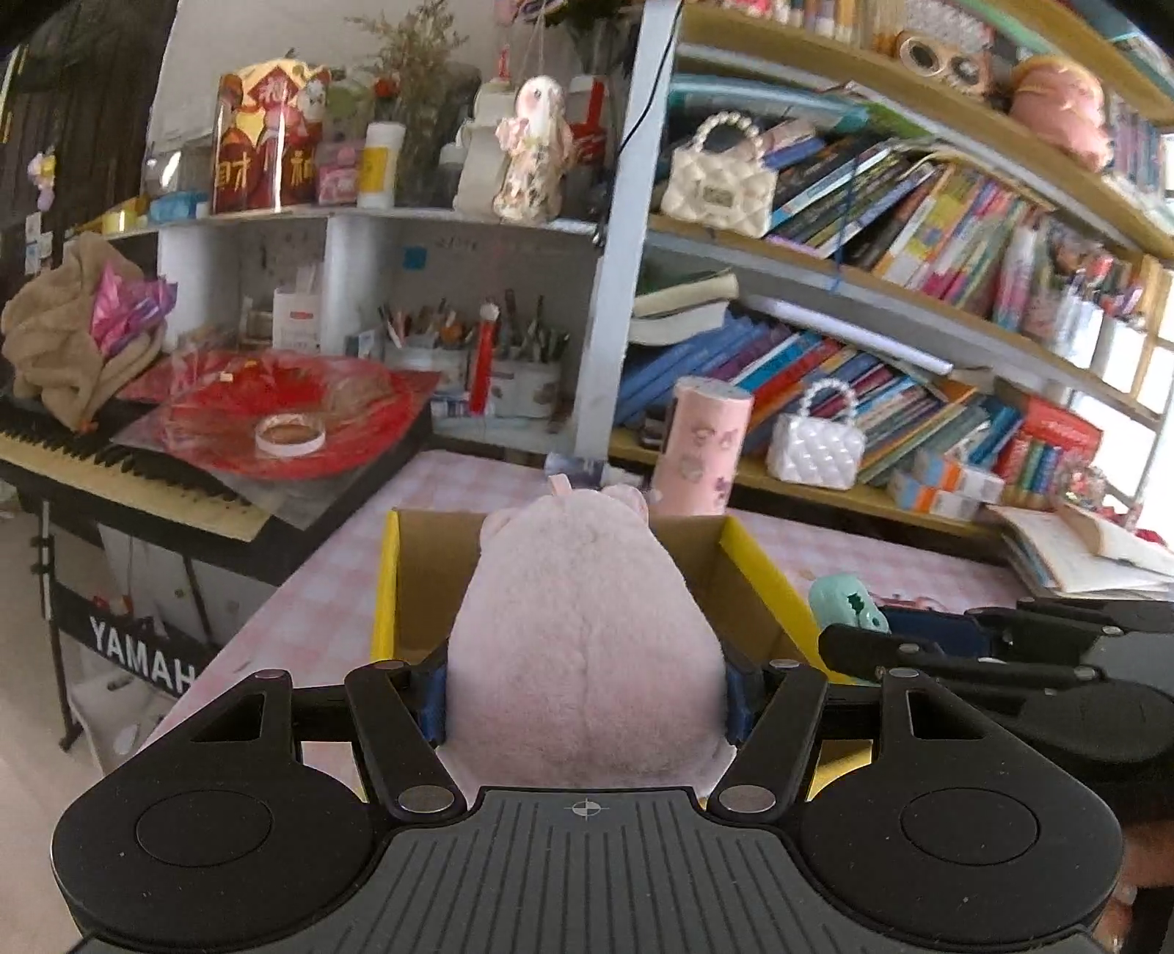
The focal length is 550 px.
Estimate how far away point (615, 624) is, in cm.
11.0
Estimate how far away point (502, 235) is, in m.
0.840
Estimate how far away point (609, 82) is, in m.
0.563
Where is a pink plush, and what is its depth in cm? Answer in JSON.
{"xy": [585, 657], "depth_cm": 10.5}
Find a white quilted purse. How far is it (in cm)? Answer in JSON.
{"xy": [817, 452], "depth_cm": 65.5}
